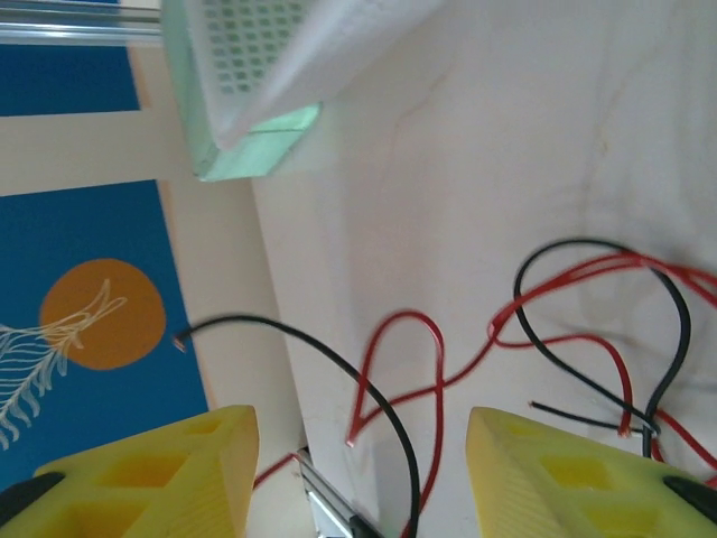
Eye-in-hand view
The axial distance from the jaws to the white basket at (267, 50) is 33.5 centimetres.
To point right at the white basket, I need to shift 7.9 centimetres left and 7.1 centimetres up.
